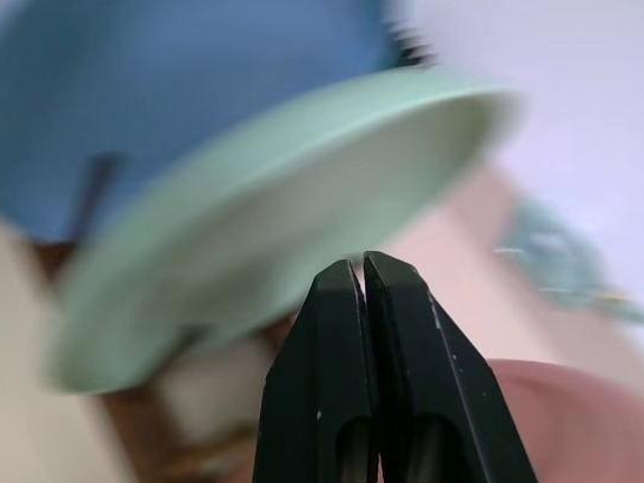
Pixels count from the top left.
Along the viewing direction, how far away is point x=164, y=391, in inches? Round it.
10 inches, roughly.
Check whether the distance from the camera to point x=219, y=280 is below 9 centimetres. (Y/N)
N.
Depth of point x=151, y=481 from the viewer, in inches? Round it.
8 inches, roughly.
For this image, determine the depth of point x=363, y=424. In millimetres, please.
Its depth is about 59 millimetres.
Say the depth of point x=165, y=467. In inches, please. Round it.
It's 8 inches away.
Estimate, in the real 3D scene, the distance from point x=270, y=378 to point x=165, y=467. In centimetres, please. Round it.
About 18 centimetres, straight-line.
